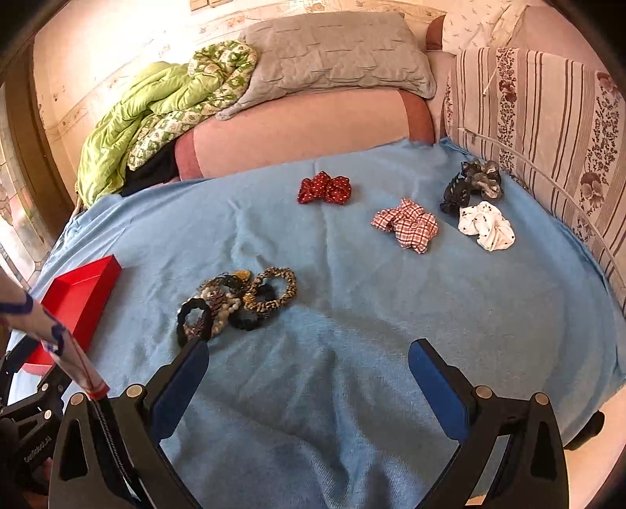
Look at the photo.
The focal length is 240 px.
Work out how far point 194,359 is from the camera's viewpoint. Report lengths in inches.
3.4 in
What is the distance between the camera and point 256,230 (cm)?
36.5 cm
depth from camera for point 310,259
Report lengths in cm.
29.9 cm
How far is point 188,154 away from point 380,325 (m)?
0.715 m
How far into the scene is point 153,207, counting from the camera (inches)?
20.8 in
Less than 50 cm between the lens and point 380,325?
yes
